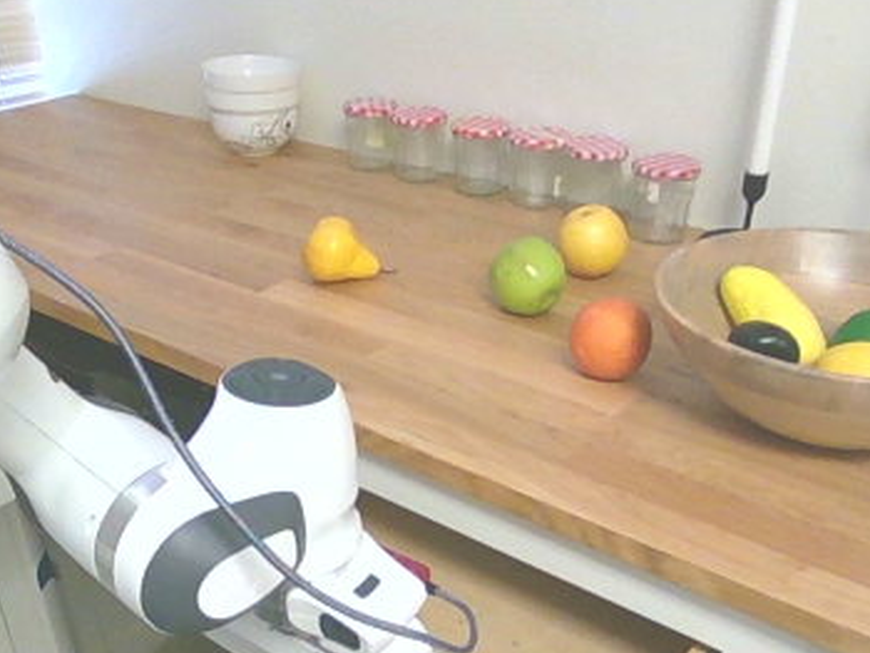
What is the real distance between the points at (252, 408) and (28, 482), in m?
0.143
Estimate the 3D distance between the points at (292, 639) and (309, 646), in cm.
1.7
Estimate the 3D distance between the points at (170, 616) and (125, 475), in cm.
8.6
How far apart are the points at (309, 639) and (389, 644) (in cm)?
7.6
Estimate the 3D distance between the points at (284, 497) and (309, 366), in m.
0.084
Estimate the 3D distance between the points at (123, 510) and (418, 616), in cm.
22.0
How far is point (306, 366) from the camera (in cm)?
58.3
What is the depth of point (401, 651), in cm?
63.5
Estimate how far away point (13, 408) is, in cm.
53.2
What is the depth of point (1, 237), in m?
0.383
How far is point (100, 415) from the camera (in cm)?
59.5
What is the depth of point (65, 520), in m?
0.565
